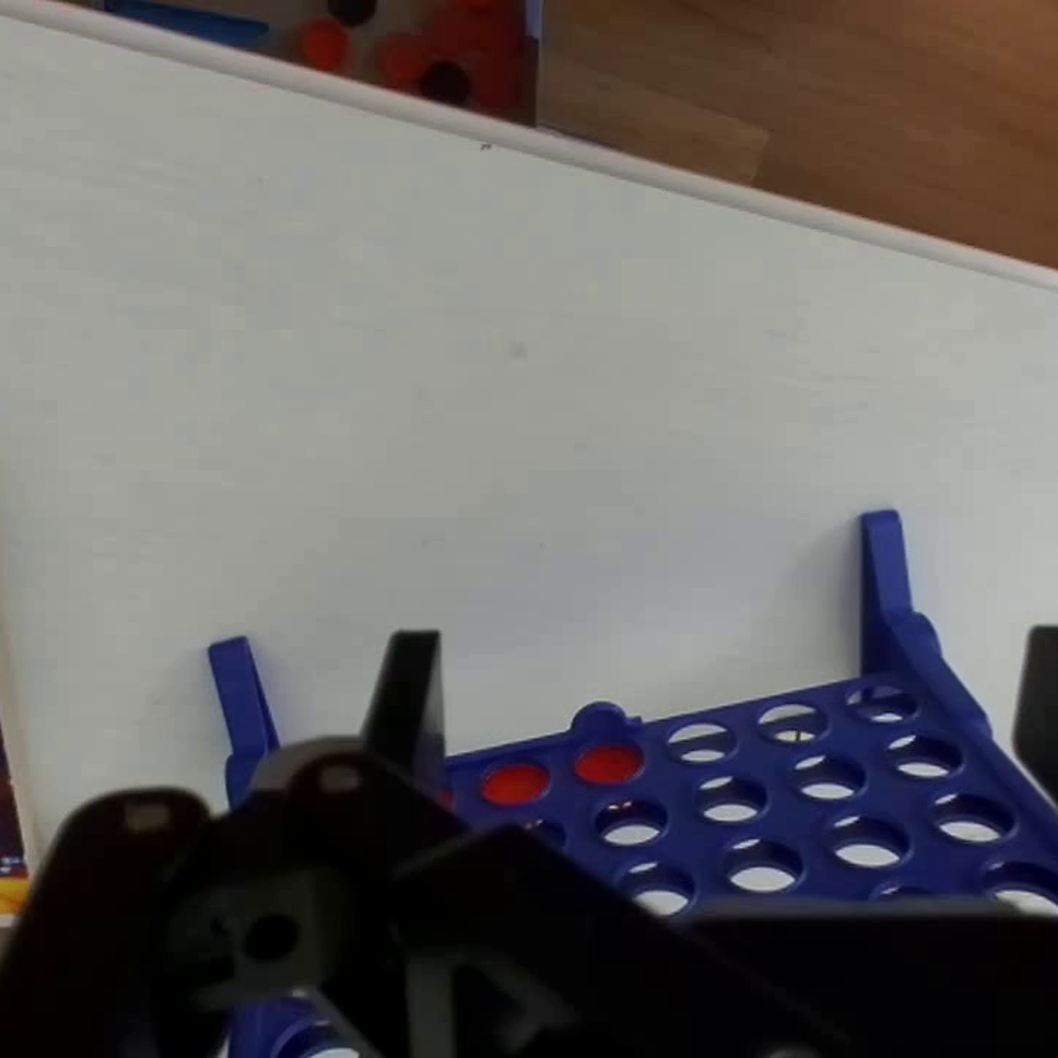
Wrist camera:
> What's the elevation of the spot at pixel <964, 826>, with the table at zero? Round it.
12 cm
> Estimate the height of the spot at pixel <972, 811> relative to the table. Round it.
12 cm
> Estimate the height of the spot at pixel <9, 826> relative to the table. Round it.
3 cm
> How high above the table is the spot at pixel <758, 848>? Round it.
11 cm
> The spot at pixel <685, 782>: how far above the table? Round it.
8 cm
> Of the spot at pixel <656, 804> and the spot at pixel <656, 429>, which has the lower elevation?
the spot at pixel <656, 429>
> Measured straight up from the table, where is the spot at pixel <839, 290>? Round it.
0 cm
